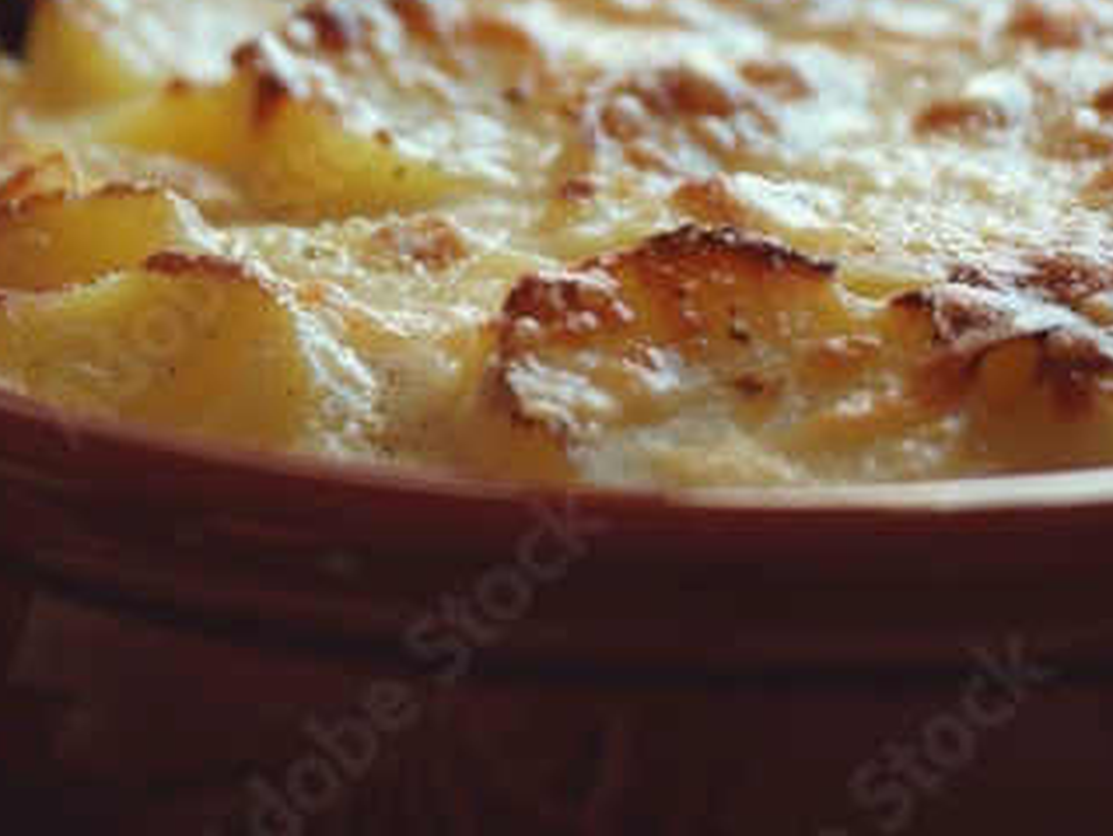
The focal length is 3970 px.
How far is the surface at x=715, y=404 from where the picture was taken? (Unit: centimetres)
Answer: Approximately 42.9 centimetres
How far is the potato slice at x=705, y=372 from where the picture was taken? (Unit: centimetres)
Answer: Approximately 43.4 centimetres
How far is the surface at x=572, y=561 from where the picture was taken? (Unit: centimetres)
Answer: Approximately 37.9 centimetres
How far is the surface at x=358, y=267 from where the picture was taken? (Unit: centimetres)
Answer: Approximately 47.1 centimetres
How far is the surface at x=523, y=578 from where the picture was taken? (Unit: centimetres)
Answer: Approximately 38.0 centimetres
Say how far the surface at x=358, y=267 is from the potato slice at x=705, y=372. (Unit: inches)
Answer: Approximately 2.1 inches
